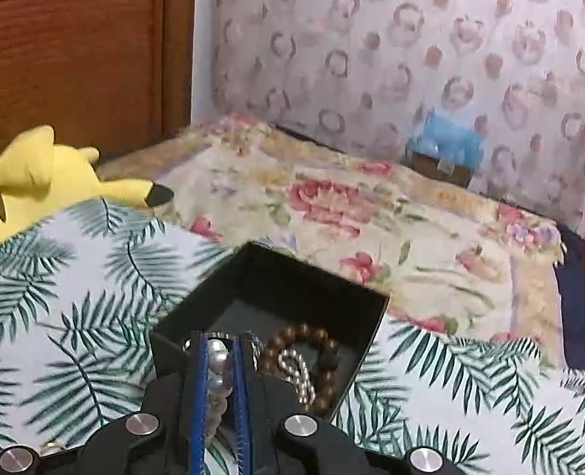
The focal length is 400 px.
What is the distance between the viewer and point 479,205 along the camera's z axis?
4.217ft

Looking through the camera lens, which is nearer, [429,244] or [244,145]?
[429,244]

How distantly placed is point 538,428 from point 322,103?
2.040 metres

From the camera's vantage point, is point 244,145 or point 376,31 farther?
point 376,31

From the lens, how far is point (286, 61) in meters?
2.067

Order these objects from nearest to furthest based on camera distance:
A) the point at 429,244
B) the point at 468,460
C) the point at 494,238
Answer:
the point at 468,460 < the point at 429,244 < the point at 494,238

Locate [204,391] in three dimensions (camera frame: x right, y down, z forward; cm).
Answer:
(-2.0, 3.7, 9.0)

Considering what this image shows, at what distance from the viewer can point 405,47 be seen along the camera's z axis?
1.806m

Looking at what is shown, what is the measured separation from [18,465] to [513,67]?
6.995ft

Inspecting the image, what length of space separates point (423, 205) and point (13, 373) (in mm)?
1195

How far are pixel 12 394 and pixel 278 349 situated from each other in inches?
8.31

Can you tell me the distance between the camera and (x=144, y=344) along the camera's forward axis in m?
0.301

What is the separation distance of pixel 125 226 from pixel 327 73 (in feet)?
6.041

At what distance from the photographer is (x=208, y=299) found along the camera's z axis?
0.998 ft

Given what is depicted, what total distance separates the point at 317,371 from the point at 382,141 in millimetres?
1944

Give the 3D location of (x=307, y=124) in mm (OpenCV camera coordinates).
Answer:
(94, -625, 2197)

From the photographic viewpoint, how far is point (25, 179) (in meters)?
0.614

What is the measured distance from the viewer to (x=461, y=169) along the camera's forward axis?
5.937 feet

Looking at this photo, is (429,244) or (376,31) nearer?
(429,244)

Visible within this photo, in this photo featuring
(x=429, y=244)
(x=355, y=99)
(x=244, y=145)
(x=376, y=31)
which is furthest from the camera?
(x=355, y=99)

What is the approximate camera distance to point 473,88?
1.770m

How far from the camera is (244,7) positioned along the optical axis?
78.52 inches

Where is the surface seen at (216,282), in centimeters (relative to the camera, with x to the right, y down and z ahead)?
(-5.9, 3.5, 30.8)
